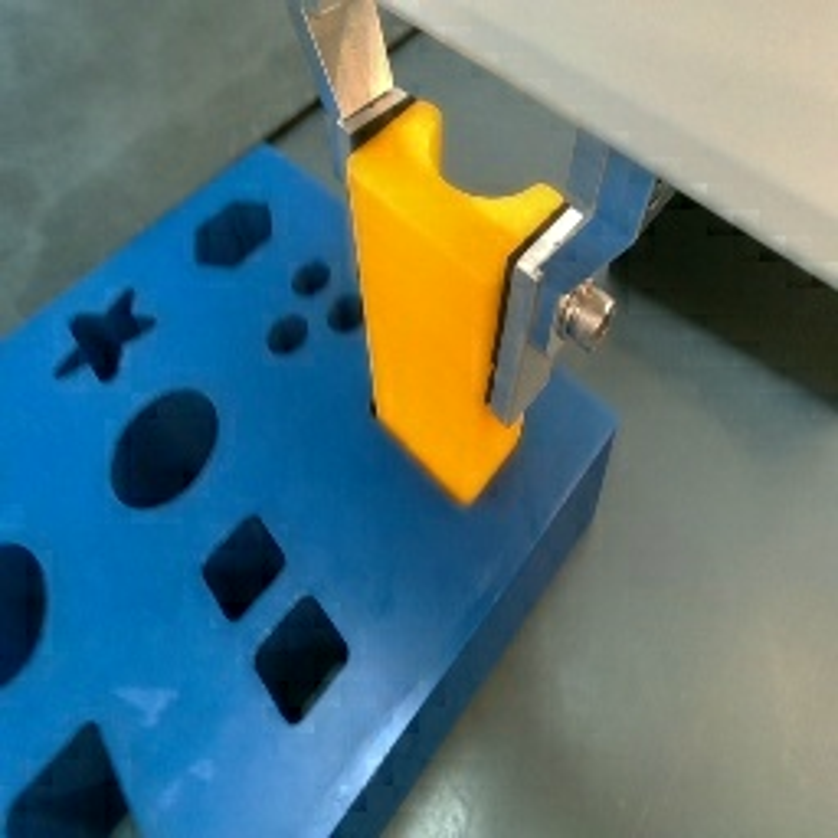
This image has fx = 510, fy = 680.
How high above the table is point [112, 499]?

~45 millimeters.

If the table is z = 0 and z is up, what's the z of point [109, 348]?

~30 millimeters.

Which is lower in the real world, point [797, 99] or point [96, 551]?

Point [96, 551].

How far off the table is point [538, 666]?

~0 millimeters.

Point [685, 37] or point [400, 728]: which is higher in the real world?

Point [685, 37].

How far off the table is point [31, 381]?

~45 millimeters.

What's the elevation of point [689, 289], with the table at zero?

~0 millimeters.

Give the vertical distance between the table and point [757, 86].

~172 millimeters.

